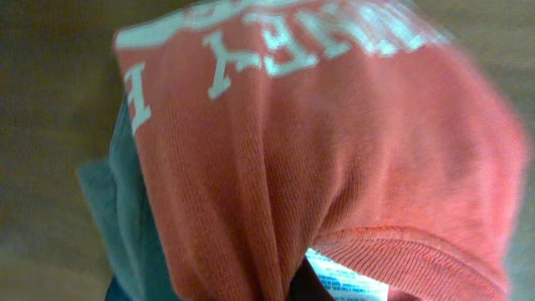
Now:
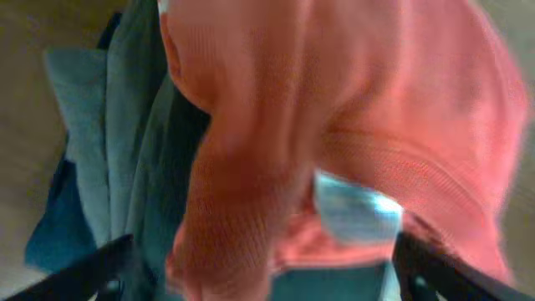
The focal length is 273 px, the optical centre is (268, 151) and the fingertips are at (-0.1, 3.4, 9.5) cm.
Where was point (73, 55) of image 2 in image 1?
[92, 166]
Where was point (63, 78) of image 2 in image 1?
[88, 186]
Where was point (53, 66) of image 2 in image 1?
[82, 178]
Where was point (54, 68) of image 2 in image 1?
[83, 180]
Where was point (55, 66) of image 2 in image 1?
[83, 178]
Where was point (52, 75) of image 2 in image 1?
[82, 186]
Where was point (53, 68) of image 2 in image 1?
[83, 180]
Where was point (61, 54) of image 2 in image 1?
[87, 166]
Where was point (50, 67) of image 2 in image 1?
[81, 179]
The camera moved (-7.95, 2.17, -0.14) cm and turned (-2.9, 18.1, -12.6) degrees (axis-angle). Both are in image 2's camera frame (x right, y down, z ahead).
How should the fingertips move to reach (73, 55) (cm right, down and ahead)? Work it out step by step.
Same point in image 1: (92, 166)
Lens distortion: small
Corrected for the turn = (92, 166) rotated by (2.9, -18.1, 12.6) degrees = (-65, 91)
Disparity in x = -65 − 73 = -138 px
Pixels from centre = -65 − 268 = -333 px
Depth = (focal length × move right − pixels from centre × move ahead) / disparity = (273 × (-7.95) − (-333) × (-0.14)) / (-138) = (-2170.35 − 46.62) / (-138) = -2216.97 / (-138) = 16.1 cm
Right of the camera ≈ -11.7 cm
Down from the camera ≈ -5.7 cm
Offset = (right, down, depth) − fingertips = (-11.7, -5.7, 16.1) − (-0.1, 3.4, 9.5) = (-11.6, -9.1, 6.6) cm
Would the fingertips close on that exact spot? no
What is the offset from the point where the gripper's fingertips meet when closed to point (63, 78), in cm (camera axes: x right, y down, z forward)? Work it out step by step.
Same point in image 1: (88, 186)
Lens distortion: small
Corrected for the turn = (88, 186) rotated by (2.9, -18.1, 12.6) degrees = (-77, 116)
Disparity in x = -77 − 63 = -140 px
Pixels from centre = -77 − 268 = -345 px
Depth = (focal length × move right − pixels from centre × move ahead) / disparity = (273 × (-7.95) − (-345) × (-0.14)) / (-140) = (-2170.35 − 48.3) / (-140) = -2218.65 / (-140) = 15.8 cm
Right of the camera ≈ -12.1 cm
Down from the camera ≈ -4.3 cm
Offset = (right, down, depth) − fingertips = (-12.1, -4.3, 15.8) − (-0.1, 3.4, 9.5) = (-12.0, -7.7, 6.3) cm
Would the fingertips close on that exact spot? no
